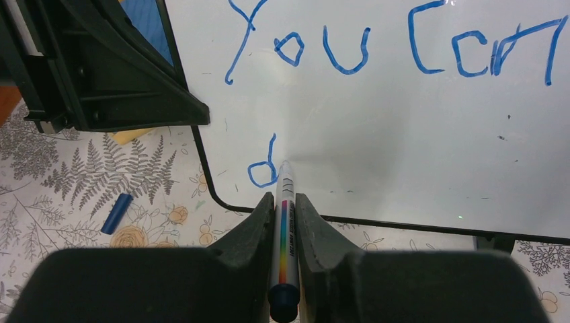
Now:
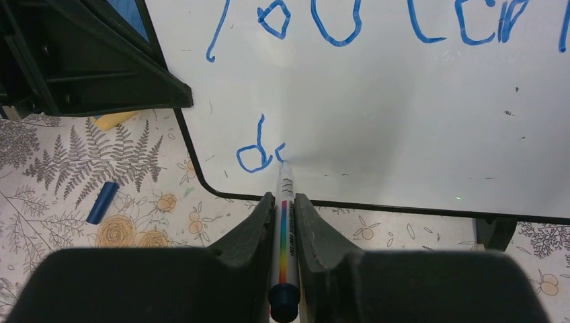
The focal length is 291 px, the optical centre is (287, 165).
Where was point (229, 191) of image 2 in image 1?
[239, 204]
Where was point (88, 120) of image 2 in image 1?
[105, 134]
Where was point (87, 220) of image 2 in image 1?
[101, 230]
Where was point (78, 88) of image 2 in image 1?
[106, 106]
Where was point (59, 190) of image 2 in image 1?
[75, 201]
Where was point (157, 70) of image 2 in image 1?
[179, 90]
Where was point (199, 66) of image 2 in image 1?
[218, 88]
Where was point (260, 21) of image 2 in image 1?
[276, 50]
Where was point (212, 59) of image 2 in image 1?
[230, 82]
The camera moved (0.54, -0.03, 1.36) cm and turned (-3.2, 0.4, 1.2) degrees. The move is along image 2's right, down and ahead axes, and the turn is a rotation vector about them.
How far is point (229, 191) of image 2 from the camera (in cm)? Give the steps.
Match in image 1: (239, 204)
Lens distortion: small
Corrected for the turn = (239, 204) rotated by (3.2, -0.4, -1.2) degrees = (238, 189)
Shift in x = 238 - 229 = 9 px, too small to triangulate
Depth by eye ≈ 24.7 cm
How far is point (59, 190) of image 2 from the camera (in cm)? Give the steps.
Match in image 1: (75, 201)
Lens distortion: small
Corrected for the turn = (75, 201) rotated by (3.2, -0.4, -1.2) degrees = (74, 189)
Shift in x = 74 - 59 = 15 px
Pixels from centre = 74 - 287 = -213 px
Depth = (focal length * move right - pixels from centre * move ahead) / shift = (291 * 0.54 - (-213) * 1.36) / 15 = (157.14 - (-289.68)) / 15 = 446.82 / 15 = 29.8 cm
